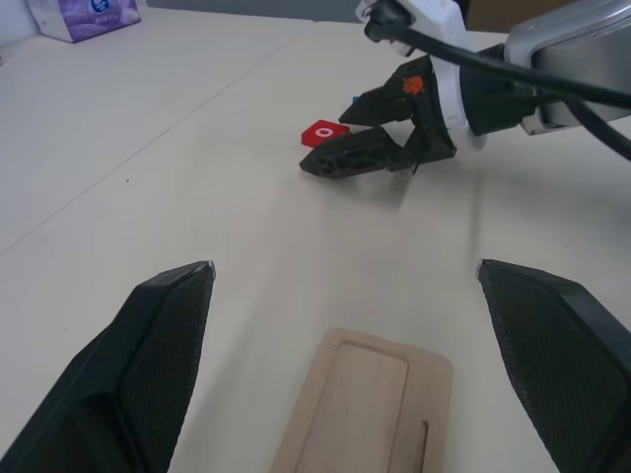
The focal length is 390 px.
what depth is pixel (541,293) at 7.7 cm.
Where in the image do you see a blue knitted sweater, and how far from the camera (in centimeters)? Not in this picture.
Pixel (354,427) vs pixel (439,32): is the first one nearer the camera? Yes.
Check whether the camera can see a wooden tray. Yes.
